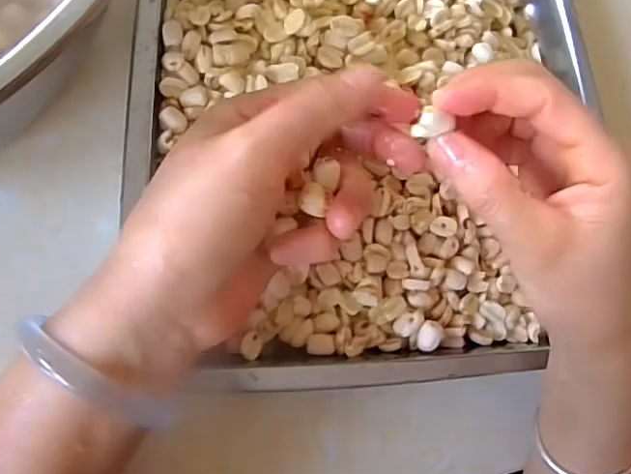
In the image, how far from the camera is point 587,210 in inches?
8.00

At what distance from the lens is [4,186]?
11.14 inches

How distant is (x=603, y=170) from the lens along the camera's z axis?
0.199m

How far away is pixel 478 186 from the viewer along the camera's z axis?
8.19 inches

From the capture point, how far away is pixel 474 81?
0.670 feet

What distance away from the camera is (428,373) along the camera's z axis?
0.959 ft

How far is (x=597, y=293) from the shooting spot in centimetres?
21.6

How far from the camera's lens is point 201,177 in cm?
19.2

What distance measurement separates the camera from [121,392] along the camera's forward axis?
0.666 feet
